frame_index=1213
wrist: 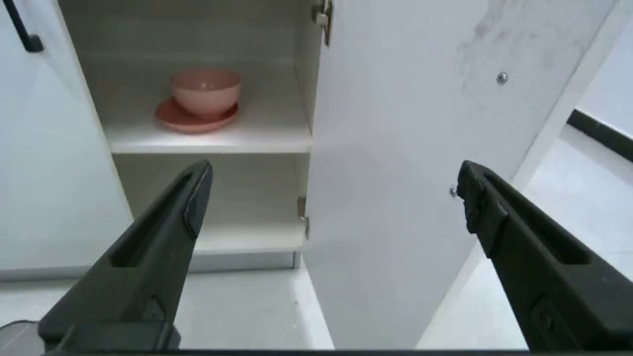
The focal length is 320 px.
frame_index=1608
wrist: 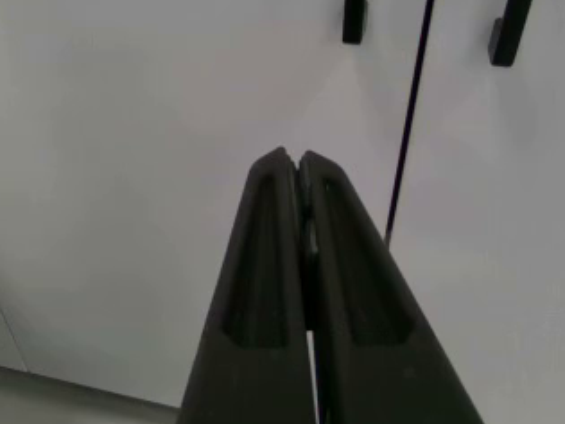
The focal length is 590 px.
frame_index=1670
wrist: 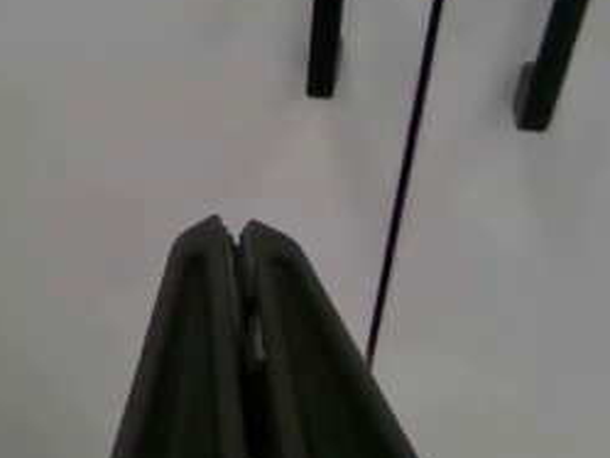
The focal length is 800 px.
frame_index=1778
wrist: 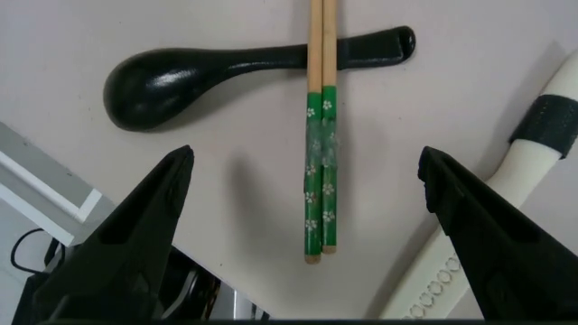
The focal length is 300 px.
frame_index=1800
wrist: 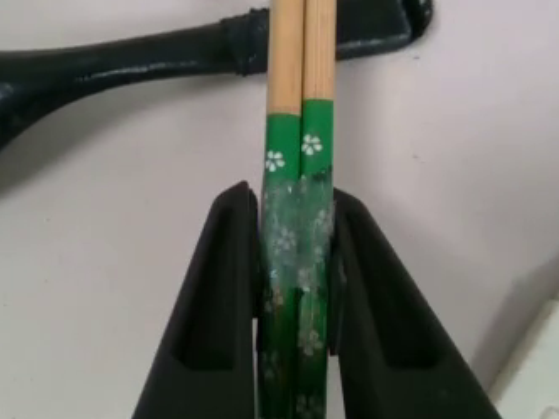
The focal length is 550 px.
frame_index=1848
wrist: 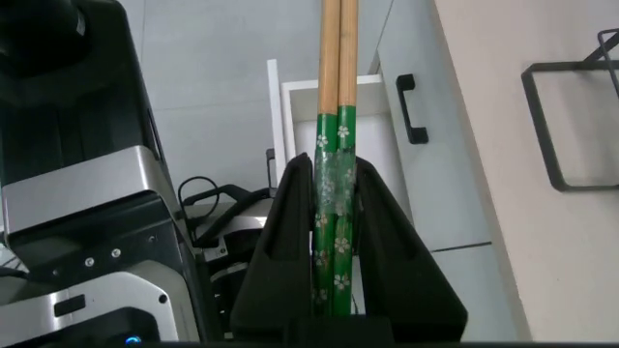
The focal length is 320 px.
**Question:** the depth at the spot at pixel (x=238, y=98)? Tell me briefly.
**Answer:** About 1140 mm.

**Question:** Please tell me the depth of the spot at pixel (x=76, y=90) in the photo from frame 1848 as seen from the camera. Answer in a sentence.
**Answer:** Its depth is about 329 mm.

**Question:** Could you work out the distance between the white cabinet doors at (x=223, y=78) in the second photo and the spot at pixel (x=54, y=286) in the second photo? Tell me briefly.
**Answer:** 303 mm or so.

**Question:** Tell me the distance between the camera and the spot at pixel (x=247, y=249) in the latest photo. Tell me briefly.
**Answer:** About 808 mm from the camera.

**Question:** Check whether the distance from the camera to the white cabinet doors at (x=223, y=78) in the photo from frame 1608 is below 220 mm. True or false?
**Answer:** False

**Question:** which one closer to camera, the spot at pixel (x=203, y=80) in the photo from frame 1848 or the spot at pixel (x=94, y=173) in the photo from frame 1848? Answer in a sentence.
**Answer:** The closer one is the spot at pixel (x=94, y=173) in the photo from frame 1848.

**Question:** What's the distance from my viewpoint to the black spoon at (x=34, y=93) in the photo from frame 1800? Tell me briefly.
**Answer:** Somewhere near 124 mm.

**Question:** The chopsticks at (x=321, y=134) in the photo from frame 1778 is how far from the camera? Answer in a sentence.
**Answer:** It's about 130 mm away.

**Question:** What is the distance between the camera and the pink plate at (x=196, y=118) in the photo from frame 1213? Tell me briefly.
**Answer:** 625 mm from the camera.

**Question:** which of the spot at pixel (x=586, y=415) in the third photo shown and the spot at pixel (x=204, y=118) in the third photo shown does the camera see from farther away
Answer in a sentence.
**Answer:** It's the spot at pixel (x=586, y=415) in the third photo shown.

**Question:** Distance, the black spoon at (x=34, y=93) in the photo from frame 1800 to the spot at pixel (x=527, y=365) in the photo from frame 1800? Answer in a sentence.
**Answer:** I get 136 mm.

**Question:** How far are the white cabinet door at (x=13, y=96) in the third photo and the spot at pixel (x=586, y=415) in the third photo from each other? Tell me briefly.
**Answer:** About 306 mm apart.

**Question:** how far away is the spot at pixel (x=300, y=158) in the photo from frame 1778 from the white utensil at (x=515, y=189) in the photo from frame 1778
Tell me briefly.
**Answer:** Roughly 107 mm.

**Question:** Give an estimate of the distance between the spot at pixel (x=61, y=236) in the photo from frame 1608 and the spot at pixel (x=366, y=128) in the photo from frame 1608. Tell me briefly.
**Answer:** Around 286 mm, point to point.

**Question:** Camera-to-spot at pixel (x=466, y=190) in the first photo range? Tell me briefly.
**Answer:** 121 mm from the camera.

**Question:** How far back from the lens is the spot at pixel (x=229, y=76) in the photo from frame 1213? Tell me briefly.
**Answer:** Roughly 669 mm.

